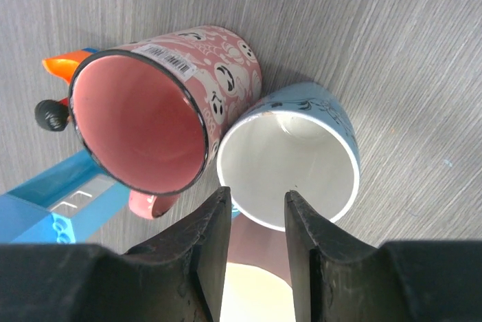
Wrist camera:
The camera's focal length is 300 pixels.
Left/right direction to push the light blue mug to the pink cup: left.
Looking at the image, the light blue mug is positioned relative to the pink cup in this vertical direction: down.
